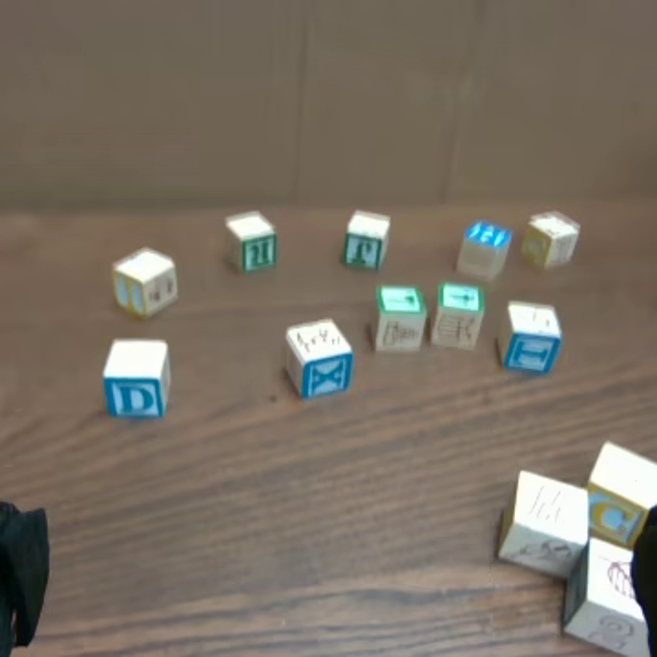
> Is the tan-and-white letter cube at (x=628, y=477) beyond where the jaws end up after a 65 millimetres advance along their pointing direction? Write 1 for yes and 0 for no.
1
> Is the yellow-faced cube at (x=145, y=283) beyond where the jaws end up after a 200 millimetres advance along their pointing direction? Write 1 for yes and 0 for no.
1
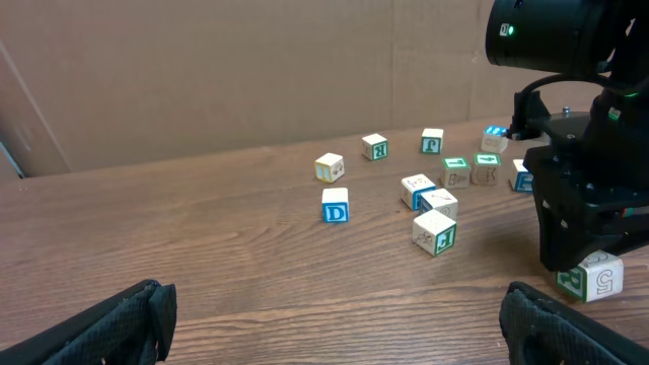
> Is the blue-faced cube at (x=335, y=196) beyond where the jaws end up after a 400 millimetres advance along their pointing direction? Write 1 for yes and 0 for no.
0
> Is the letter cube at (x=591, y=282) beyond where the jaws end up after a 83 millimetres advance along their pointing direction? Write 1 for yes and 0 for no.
1
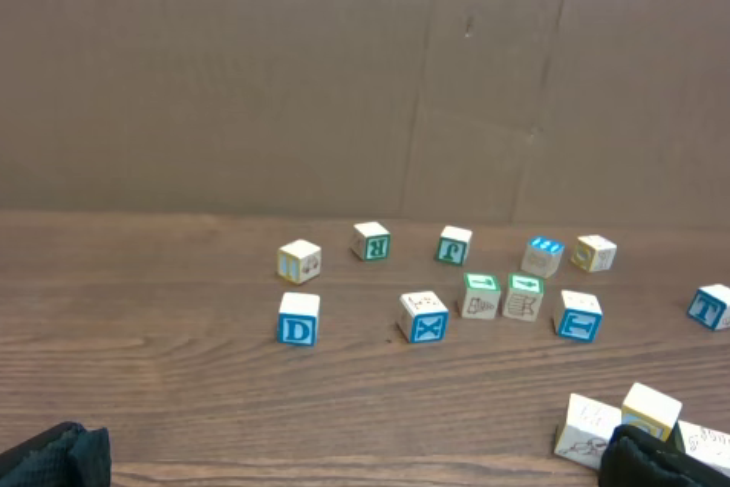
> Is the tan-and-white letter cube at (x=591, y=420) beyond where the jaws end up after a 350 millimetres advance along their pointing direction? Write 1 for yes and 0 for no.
0
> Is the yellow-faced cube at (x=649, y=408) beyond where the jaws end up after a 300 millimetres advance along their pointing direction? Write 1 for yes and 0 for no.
0
